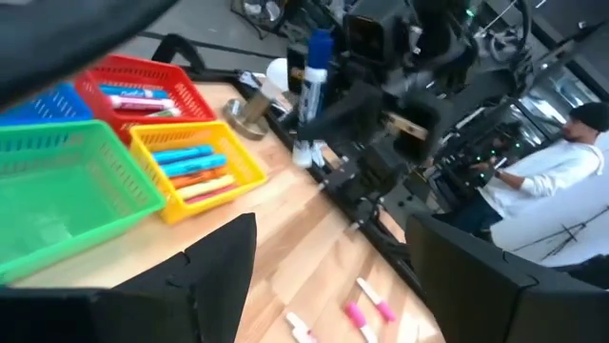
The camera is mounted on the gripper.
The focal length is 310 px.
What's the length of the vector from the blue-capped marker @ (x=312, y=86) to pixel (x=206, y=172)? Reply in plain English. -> Close to 8.8 in.
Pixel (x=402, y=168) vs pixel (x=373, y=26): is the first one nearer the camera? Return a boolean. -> False
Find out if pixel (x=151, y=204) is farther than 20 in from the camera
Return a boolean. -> False
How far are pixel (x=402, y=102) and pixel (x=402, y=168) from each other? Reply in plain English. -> Roughly 12.8 in.
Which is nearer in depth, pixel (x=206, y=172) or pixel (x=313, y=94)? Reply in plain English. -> Pixel (x=313, y=94) is the nearer one.
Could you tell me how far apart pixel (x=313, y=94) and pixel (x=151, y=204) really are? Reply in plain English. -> Roughly 7.3 in in a straight line.
